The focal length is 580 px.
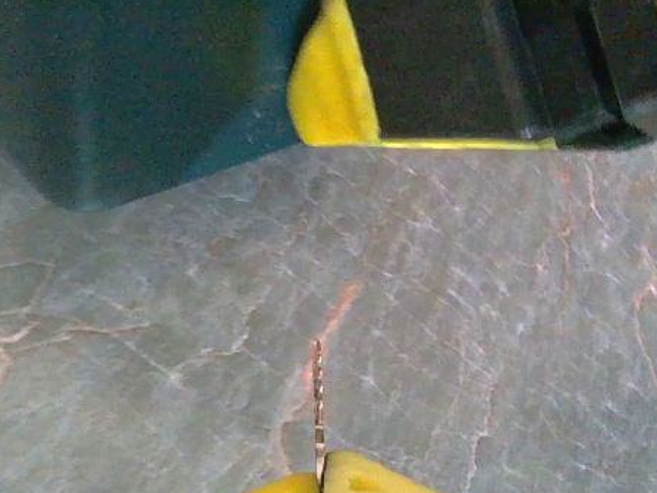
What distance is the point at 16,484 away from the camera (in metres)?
0.155

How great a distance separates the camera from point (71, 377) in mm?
173

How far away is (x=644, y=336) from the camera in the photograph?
1.116ft

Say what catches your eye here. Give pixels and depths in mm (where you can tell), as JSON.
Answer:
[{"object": "grey marbled table", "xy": [512, 301], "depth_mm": 292}, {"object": "thin pale gold key", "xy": [320, 398]}, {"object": "blue swirl-painted tin", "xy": [100, 53], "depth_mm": 108}]

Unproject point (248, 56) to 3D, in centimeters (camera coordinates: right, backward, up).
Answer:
(-1.9, -13.7, 4.5)

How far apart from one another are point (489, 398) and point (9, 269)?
0.657ft

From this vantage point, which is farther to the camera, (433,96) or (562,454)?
(562,454)

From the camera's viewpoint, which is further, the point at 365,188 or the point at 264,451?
the point at 365,188

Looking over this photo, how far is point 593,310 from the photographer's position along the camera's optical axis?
32.4 centimetres

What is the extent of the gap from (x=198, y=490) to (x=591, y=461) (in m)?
0.197

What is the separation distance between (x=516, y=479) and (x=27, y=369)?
20.1cm

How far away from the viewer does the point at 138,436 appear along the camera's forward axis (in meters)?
0.177

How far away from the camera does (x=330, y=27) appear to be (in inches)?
5.44

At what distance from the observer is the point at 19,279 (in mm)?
177

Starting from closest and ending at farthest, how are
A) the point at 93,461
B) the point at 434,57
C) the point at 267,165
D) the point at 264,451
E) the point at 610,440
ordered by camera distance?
the point at 434,57 < the point at 93,461 < the point at 264,451 < the point at 267,165 < the point at 610,440

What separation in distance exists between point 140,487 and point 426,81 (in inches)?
5.59

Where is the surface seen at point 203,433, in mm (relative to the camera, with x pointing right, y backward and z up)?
(-42, -188, -62)

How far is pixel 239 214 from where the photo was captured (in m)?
0.229
